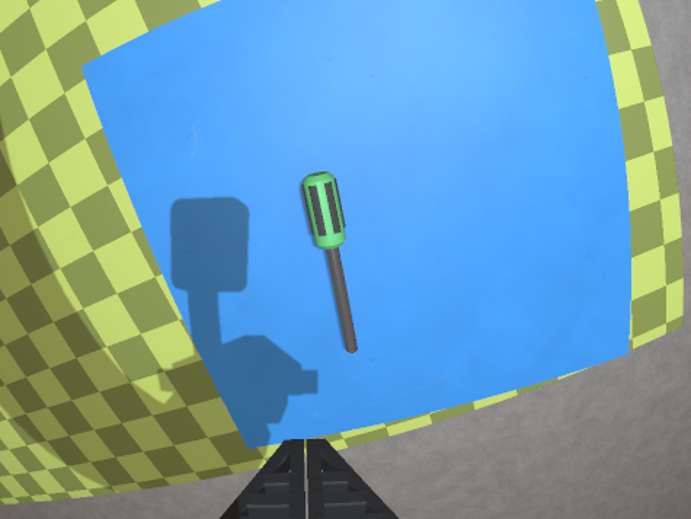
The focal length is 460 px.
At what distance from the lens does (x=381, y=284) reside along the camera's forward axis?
0.310m

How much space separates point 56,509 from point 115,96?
2014 mm

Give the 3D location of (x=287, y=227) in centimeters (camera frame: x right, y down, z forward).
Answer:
(-3.8, -2.1, 29.6)

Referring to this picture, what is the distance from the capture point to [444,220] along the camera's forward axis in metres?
0.295

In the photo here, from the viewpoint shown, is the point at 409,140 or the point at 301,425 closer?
the point at 409,140

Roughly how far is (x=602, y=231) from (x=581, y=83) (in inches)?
4.19

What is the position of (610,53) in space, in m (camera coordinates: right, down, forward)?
(0.181, -0.141, 0.253)

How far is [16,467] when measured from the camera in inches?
15.41

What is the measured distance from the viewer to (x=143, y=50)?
25.1 centimetres

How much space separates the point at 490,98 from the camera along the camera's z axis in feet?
0.874

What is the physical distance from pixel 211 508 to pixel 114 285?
1433 mm

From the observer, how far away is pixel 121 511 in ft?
4.728

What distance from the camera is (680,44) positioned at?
2.865ft

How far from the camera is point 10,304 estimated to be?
12.42 inches

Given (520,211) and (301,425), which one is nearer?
(520,211)

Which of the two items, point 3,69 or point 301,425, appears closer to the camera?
point 3,69

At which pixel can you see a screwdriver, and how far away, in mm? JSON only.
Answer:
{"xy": [329, 239], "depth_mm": 277}

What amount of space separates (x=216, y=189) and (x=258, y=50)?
0.308 ft
